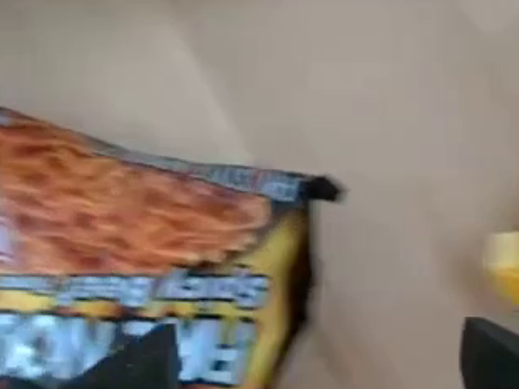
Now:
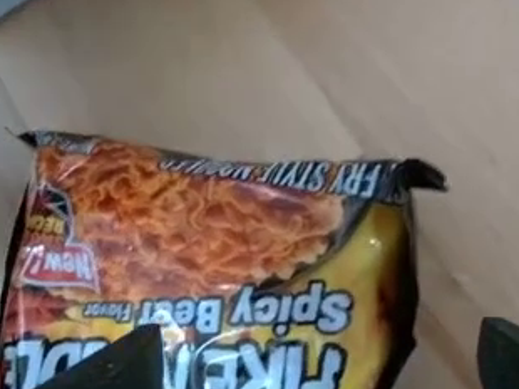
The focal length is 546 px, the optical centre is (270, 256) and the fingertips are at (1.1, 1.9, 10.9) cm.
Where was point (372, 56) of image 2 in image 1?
[259, 72]
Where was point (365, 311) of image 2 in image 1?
[278, 292]
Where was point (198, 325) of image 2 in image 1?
[124, 299]
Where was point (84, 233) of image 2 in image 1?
[6, 207]
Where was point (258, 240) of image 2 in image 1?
[194, 228]
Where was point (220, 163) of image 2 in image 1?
[152, 156]
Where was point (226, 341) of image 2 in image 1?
[149, 313]
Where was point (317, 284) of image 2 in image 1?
[239, 268]
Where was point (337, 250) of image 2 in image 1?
[263, 242]
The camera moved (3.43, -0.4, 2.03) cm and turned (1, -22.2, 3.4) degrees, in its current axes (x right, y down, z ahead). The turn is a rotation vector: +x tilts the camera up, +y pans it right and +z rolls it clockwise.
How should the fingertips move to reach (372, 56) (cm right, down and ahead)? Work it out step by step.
Same point in image 1: (259, 72)
Lens distortion: small
With the camera's turn undone = (259, 72) rotated by (-1, 22.2, -3.4) degrees = (468, 65)
Shift in x = 468 - 372 = 96 px
Pixels from centre = 468 - 270 = 198 px
Depth = (focal length * move right - pixels from centre * move ahead) / shift = (546 * 3.43 - 198 * 2.03) / 96 = (1872.78 - 401.94) / 96 = 1470.84 / 96 = 15.3 cm
Right of the camera = (x - centre x) * depth / focal length = (372 - 270) * 15.3 / 546 = 2.9 cm
Down from the camera = (y - centre y) * depth / focal length = (56 - 256) * 15.3 / 546 = -5.6 cm
Offset = (right, down, depth) - fingertips = (2.9, -5.6, 15.3) - (1.1, 1.9, 10.9) = (1.8, -7.5, 4.4) cm
Between the fingers? no
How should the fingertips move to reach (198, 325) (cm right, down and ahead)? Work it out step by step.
Same point in image 1: (124, 299)
Lens distortion: small
With the camera's turn undone = (124, 299) rotated by (-1, 22.2, -3.4) degrees = (342, 310)
Shift in x = 342 - 198 = 144 px
Pixels from centre = 342 - 270 = 72 px
Depth = (focal length * move right - pixels from centre * move ahead) / shift = (546 * 3.43 - 72 * 2.03) / 144 = (1872.78 - 146.16) / 144 = 1726.62 / 144 = 12.0 cm
Right of the camera = (x - centre x) * depth / focal length = (198 - 270) * 12.0 / 546 = -1.6 cm
Down from the camera = (y - centre y) * depth / focal length = (325 - 256) * 12.0 / 546 = 1.5 cm
Offset = (right, down, depth) - fingertips = (-1.6, 1.5, 12.0) - (1.1, 1.9, 10.9) = (-2.7, -0.4, 1.1) cm
Between the fingers? maybe
